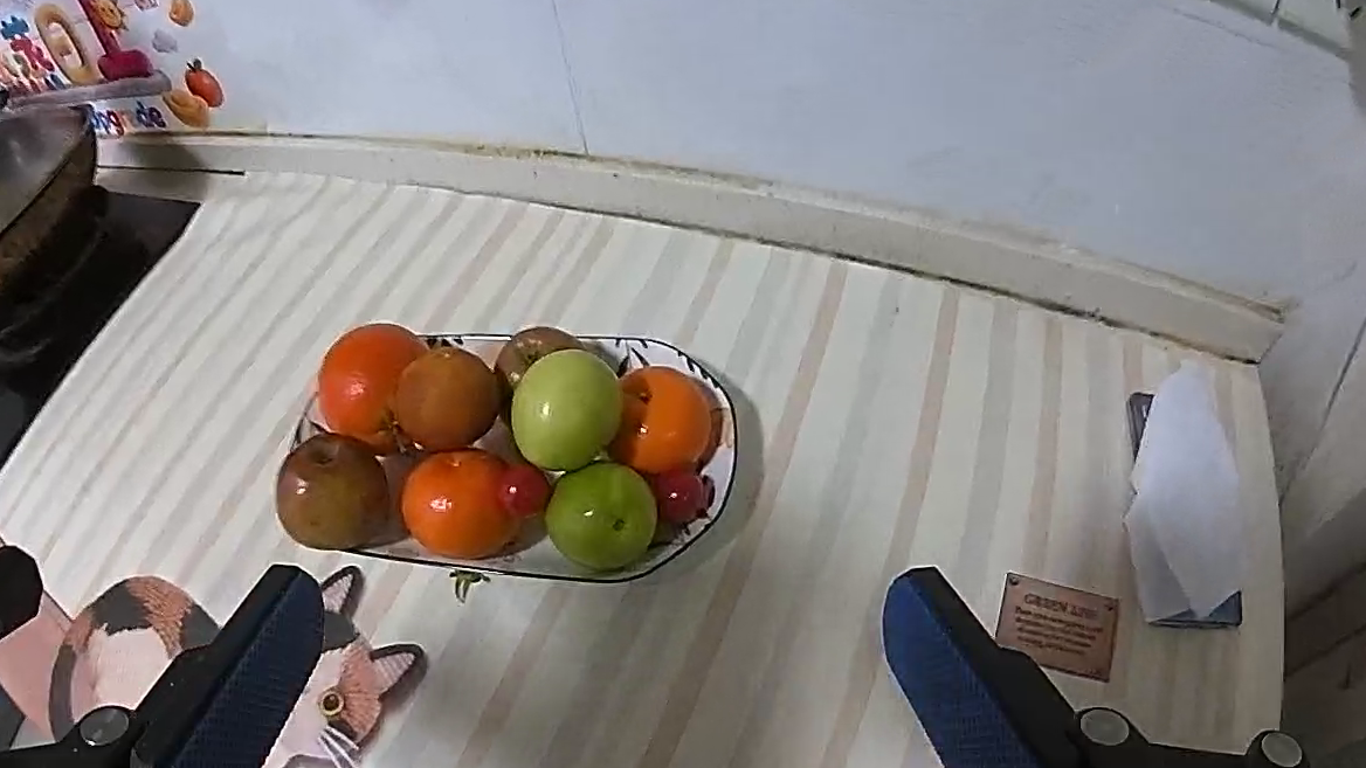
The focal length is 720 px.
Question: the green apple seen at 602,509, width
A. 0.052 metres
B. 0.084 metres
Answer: A. 0.052 metres

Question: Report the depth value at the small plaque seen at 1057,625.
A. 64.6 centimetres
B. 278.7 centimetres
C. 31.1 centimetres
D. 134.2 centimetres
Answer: C. 31.1 centimetres

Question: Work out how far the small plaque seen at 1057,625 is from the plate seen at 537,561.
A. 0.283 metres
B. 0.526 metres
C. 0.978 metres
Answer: A. 0.283 metres

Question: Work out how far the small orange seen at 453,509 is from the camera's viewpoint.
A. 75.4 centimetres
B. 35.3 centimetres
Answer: B. 35.3 centimetres

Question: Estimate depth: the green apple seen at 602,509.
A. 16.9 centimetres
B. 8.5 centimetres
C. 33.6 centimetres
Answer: C. 33.6 centimetres

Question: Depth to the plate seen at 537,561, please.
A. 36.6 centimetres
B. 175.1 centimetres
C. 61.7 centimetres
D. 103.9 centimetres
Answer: A. 36.6 centimetres

